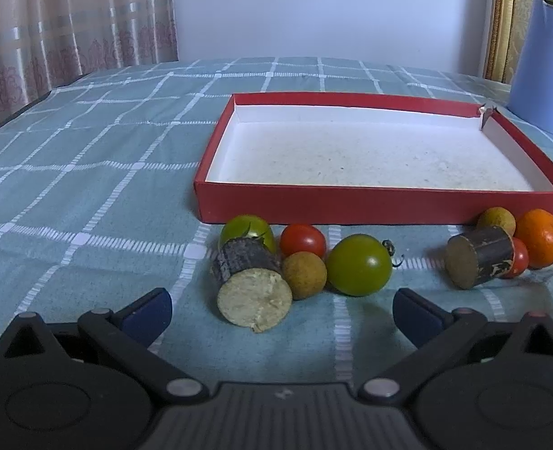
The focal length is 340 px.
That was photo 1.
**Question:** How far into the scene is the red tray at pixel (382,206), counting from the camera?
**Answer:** 21.6 centimetres.

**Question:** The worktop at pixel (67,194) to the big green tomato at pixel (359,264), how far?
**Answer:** 25.6 centimetres.

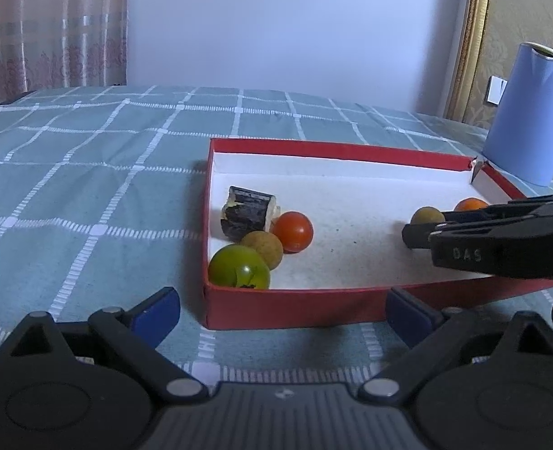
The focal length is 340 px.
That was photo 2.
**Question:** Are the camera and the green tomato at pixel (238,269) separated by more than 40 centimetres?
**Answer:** No.

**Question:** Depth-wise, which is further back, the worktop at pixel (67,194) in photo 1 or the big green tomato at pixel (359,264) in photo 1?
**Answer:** The worktop.

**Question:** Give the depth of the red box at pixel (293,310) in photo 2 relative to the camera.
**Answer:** 16.4 centimetres.

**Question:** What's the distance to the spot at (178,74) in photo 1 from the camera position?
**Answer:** 55.6 centimetres.

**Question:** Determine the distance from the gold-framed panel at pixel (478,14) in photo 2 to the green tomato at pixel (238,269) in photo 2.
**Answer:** 108.0 centimetres.

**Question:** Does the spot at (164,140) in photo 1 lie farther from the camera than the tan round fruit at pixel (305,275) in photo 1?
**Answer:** Yes.

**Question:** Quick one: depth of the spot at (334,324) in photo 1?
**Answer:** 16.2 centimetres.

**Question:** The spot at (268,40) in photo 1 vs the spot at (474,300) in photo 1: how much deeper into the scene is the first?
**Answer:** 96.3 centimetres.

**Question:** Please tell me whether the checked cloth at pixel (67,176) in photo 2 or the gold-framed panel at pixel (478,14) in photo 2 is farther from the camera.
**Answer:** The gold-framed panel.

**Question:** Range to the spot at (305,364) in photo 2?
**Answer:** 15.8 centimetres.

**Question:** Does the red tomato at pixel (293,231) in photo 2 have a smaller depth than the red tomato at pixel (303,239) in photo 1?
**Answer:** No.

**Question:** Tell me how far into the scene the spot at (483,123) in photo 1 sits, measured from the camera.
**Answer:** 35.5 centimetres.

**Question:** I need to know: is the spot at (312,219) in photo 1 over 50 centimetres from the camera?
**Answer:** No.

